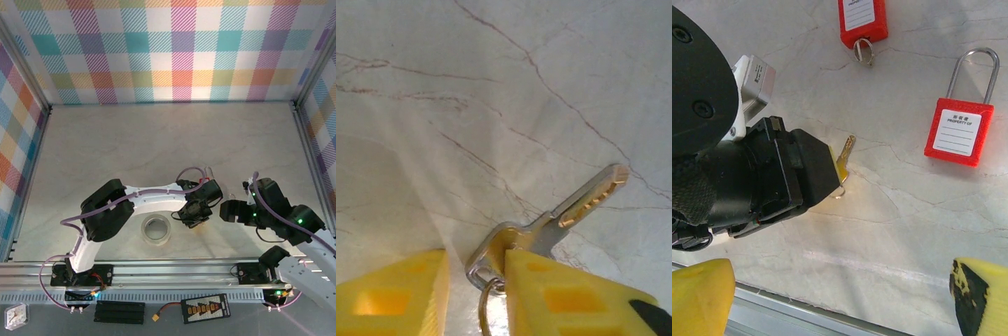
How far off are the gripper fingertips from the brass key located at (x=580, y=203)? Report lengths in centimetres. Return JSON.
Answer: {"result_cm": 3.4}
